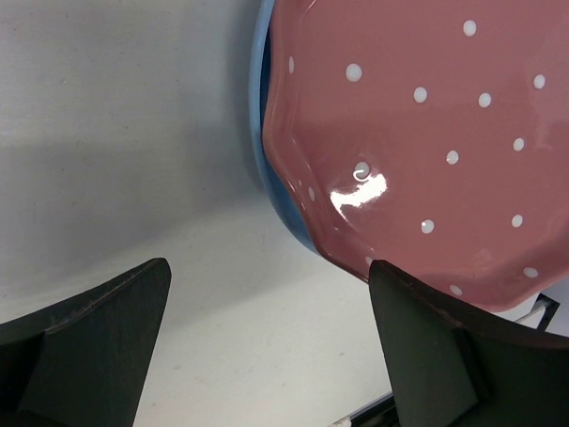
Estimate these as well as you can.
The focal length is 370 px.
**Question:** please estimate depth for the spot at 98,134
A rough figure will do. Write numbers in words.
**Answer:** thirteen centimetres

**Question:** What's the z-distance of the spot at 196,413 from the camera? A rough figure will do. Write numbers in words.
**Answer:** twenty-three centimetres

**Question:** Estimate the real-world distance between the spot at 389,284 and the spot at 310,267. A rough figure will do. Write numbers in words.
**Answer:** eleven centimetres

